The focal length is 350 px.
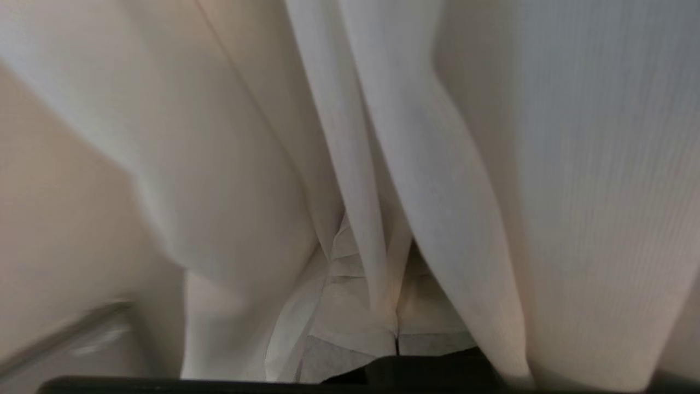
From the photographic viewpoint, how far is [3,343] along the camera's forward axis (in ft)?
4.537
